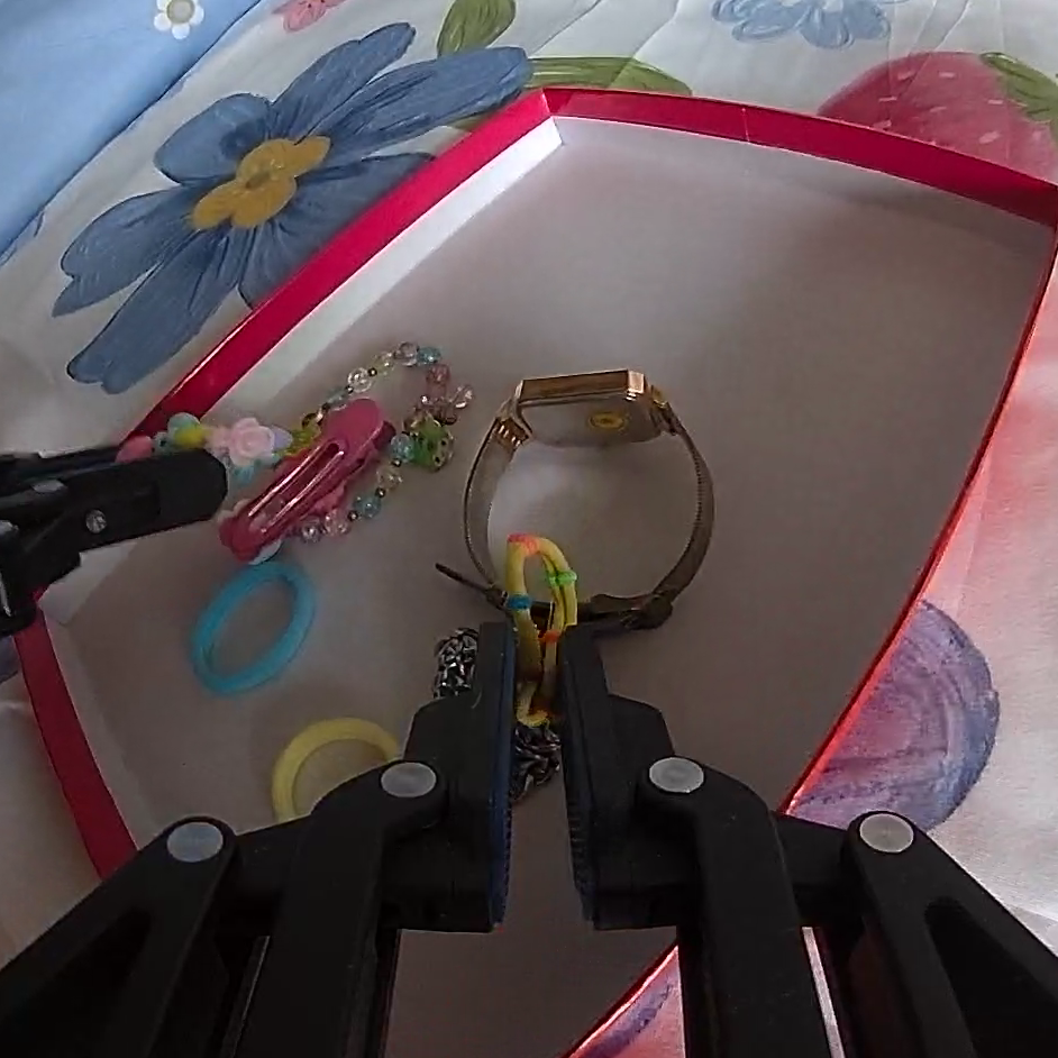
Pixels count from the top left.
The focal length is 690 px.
1. If a detector's box for the gold watch landed squarely on the pink hair clip, is the box displaced to the left or right of where it belongs?
left
2. To move the pink hair clip away from the middle of the image, do I slide it left or right?
left
